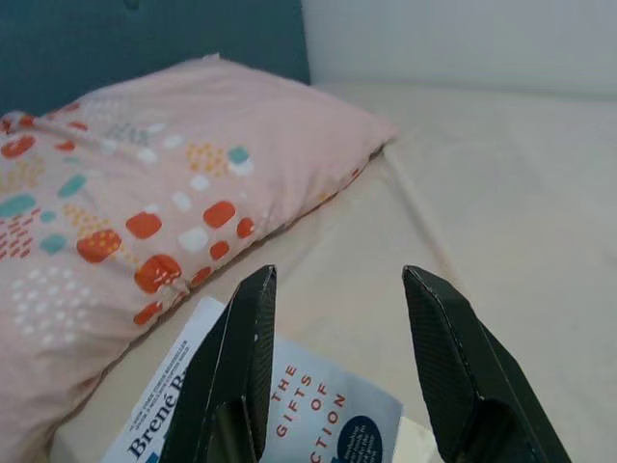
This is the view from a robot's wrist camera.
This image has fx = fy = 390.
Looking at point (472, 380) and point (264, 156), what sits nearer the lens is point (472, 380).
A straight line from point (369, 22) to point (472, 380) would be 940 mm long.
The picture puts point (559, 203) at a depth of 494 mm.
